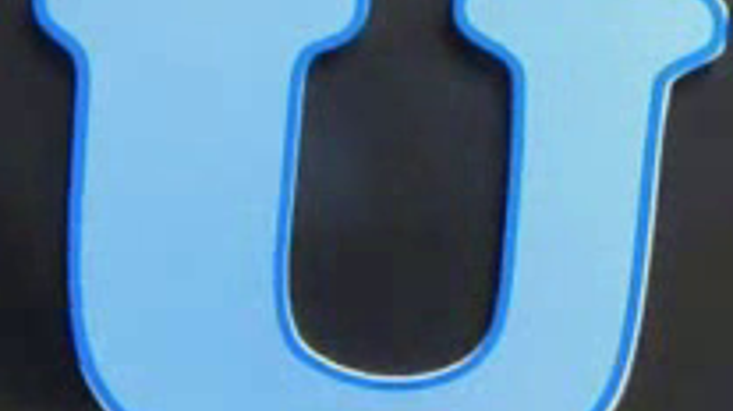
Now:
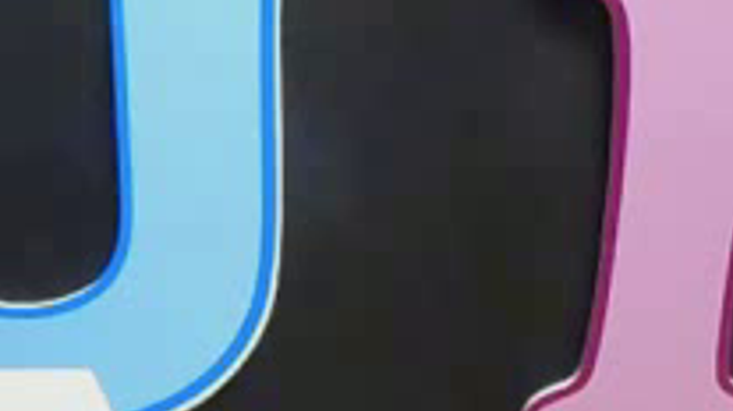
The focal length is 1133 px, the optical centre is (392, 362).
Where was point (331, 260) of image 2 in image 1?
[675, 353]
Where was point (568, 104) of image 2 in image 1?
out of view
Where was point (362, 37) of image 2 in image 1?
[726, 160]
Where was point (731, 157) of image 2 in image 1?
out of view
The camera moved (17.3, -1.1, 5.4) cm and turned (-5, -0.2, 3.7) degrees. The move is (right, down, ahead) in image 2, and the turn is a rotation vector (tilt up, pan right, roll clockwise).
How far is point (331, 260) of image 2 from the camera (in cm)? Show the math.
In image 1: (675, 353)
Lens distortion: too large to triangulate
Depth by eye ≈ 51.3 cm
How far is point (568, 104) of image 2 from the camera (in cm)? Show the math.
In image 1: out of view, so can't triangulate
Depth by eye ≈ 48.5 cm
